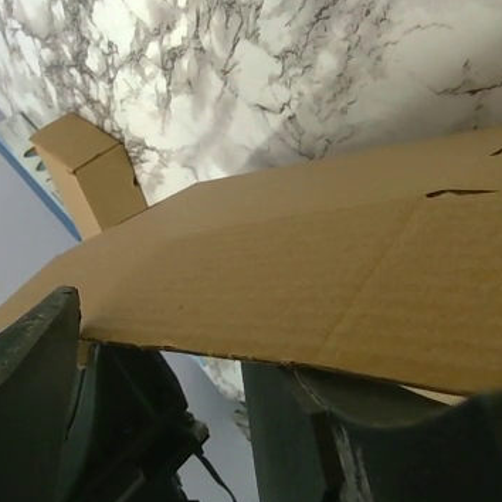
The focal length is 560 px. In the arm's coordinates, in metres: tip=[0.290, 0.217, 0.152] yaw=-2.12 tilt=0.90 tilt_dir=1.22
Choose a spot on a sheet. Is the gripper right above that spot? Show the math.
Sheet: pixel (404, 275)
Spot straight below the gripper: (466, 69)
Gap right in the image ≈ 0.042 m (measured parallel to the ground, though from here the point appears left of the landing spot)
Gap up in the image ≈ 0.039 m (measured parallel to the ground, though from here the point appears below the landing spot)
Image right, in the arm's axes = (cos(yaw), sin(yaw)) = (cos(-2.12), sin(-2.12)) = (-0.522, -0.853)
Image up, in the arm's axes = (-sin(yaw), cos(yaw)) = (0.853, -0.522)
Move = gap right × image right + gap up × image up = 0.042 × (-0.522, -0.853) + 0.039 × (0.853, -0.522) = (0.011, -0.056) m
New position = tip + move = (0.290, 0.217) + (0.011, -0.056) = (0.301, 0.161) m
Distance to move = √(0.011² + (-0.056)²) = 0.057 m
Lined up (within 0.02 m)? 0.057 ≥ 0.02, so no
